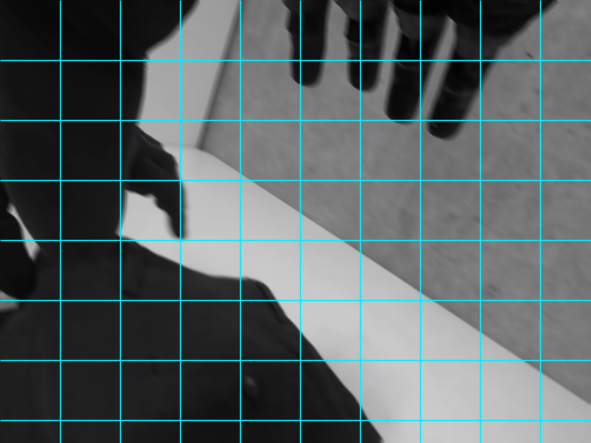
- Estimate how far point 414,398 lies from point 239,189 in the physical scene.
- 56.2 centimeters
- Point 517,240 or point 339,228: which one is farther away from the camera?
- point 339,228
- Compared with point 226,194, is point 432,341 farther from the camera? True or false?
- false
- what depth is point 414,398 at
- 40.6 centimeters
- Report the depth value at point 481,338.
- 60.7 centimeters
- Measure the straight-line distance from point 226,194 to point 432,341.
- 48.5 centimeters
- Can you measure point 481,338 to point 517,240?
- 17.4 centimeters
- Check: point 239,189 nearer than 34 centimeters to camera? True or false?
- false
